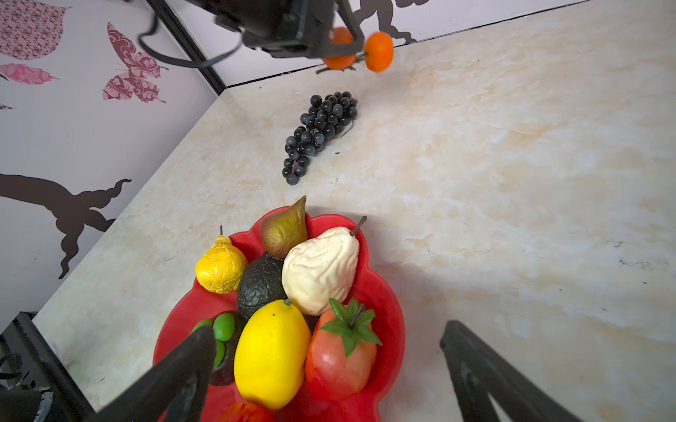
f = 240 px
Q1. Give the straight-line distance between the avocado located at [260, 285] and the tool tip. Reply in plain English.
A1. Measured at the fingertips, my distance to the avocado located at [260, 285] is 16.4 centimetres.

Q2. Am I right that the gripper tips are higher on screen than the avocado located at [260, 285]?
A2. No.

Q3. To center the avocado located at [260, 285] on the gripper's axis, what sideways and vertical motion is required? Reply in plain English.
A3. To center the avocado located at [260, 285] on the tool axis, the gripper moves 7.2 centimetres left and 8.9 centimetres down.

